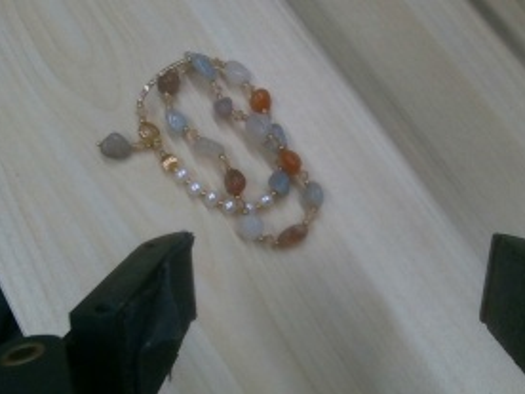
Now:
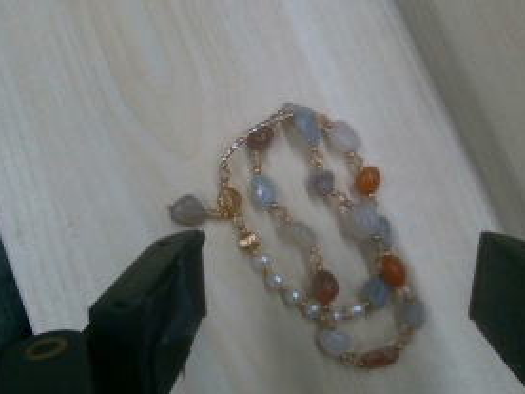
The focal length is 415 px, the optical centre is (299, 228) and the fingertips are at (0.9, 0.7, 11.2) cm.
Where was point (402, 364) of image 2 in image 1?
[313, 239]
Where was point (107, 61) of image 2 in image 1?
[36, 47]
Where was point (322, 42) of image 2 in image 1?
[210, 7]
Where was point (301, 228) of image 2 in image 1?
[209, 141]
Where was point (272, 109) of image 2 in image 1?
[175, 59]
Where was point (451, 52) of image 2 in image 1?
[316, 2]
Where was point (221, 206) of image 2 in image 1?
[142, 137]
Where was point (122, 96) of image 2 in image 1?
[52, 70]
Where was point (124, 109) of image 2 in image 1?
[54, 80]
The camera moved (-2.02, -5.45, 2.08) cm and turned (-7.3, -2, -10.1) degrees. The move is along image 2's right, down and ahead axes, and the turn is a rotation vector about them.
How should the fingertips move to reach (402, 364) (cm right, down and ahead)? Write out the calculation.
In image 1: (313, 239)
Lens distortion: small
With the camera's turn undone = (313, 239) rotated by (7.3, 2, 10.1) degrees = (330, 190)
Parallax in y = 190 − 364 = -174 px
Pixels from centre = 190 − 228 = -38 px
Depth = (focal length × move down − pixels from centre × move ahead) / parallax = (415 × (-5.45) − (-38) × 2.08) / (-174) = (-2261.75 − (-79.04)) / (-174) = -2182.71 / (-174) = 12.5 cm
Right of the camera = (x − centre x) × depth / focal length = (402 − 299) × 12.5 / 415 = 3.1 cm
Down from the camera = (y − centre y) × depth / focal length = (364 − 228) × 12.5 / 415 = 4.1 cm
Offset = (right, down, depth) − fingertips = (3.1, 4.1, 12.5) − (0.9, 0.7, 11.2) = (2.2, 3.4, 1.3) cm
Between the fingers? no
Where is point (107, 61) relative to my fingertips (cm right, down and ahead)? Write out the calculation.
In image 1: (36, 47)
Lens distortion: small
With the camera's turn undone = (36, 47) rotated by (7.3, 2, 10.1) degrees = (79, -61)
Parallax in y = -61 − 61 = -122 px
Pixels from centre = -61 − 228 = -289 px
Depth = (focal length × move down − pixels from centre × move ahead) / parallax = (415 × (-5.45) − (-289) × 2.08) / (-122) = (-2261.75 − (-601.12)) / (-122) = -1660.63 / (-122) = 13.6 cm
Right of the camera = (x − centre x) × depth / focal length = (107 − 299) × 13.6 / 415 = -6.3 cm
Down from the camera = (y − centre y) × depth / focal length = (61 − 228) × 13.6 / 415 = -5.5 cm
Offset = (right, down, depth) − fingertips = (-6.3, -5.5, 13.6) − (0.9, 0.7, 11.2) = (-7.2, -6.2, 2.4) cm
Between the fingers? no
